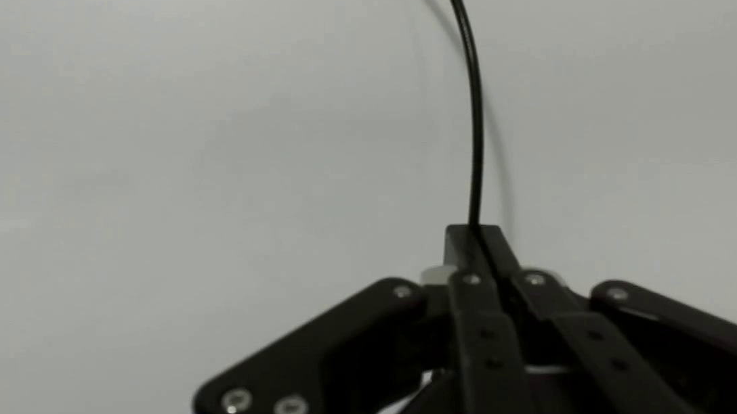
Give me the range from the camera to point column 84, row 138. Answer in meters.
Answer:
Roughly 0.202 meters.
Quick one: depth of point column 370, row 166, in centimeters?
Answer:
Roughly 21.2 centimeters.
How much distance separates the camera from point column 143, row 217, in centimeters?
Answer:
Roughly 20.9 centimeters.
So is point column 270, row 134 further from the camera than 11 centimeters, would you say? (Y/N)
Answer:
Y.
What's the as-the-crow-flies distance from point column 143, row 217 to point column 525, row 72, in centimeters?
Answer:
Roughly 17.1 centimeters.
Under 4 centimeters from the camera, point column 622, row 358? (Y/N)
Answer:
N.
